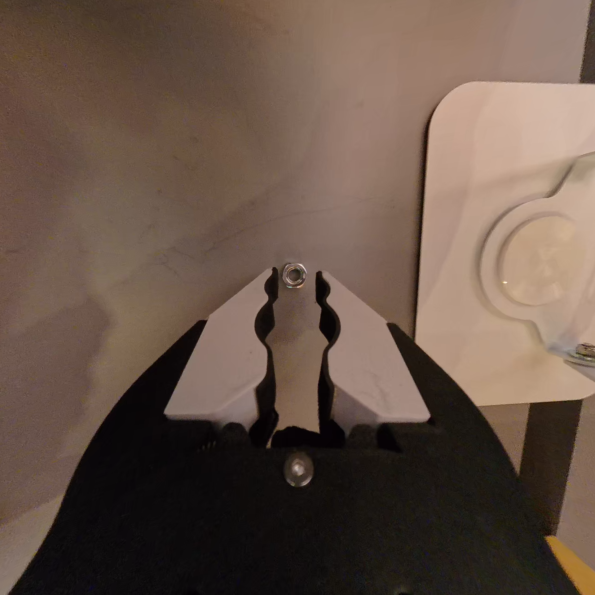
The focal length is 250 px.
straight-line distance the spot at pixel (423,212) to the spot at pixel (269,171) (mm) = 107
the spot at pixel (359,41) depth estimate (mm) = 154
estimated 3D distance, the spot at pixel (388,157) to the spot at pixel (359,41) (mm) = 69
